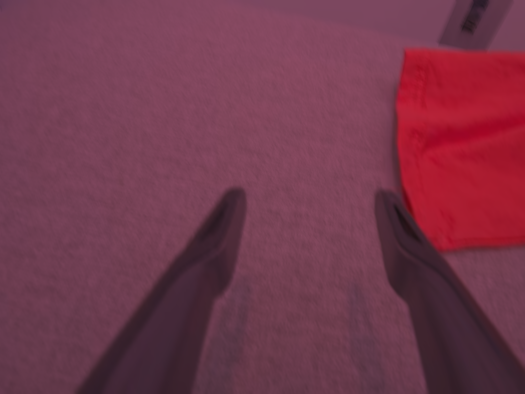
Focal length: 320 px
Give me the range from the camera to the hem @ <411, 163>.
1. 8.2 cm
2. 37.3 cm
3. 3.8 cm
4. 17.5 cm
4.

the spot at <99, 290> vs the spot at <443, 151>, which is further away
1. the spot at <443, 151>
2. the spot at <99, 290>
1.

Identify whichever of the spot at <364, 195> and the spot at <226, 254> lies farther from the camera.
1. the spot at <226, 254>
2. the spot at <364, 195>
2.

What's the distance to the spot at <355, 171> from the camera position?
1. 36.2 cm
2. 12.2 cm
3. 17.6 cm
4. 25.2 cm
3.

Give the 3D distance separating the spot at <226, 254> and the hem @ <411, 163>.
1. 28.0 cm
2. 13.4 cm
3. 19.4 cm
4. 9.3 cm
2.

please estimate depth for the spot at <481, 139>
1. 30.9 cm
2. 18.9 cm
2.

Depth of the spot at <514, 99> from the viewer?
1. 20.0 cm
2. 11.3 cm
1.

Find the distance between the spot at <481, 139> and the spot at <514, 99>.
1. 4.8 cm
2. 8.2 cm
1.

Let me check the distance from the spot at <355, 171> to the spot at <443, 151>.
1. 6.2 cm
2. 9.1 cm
1.

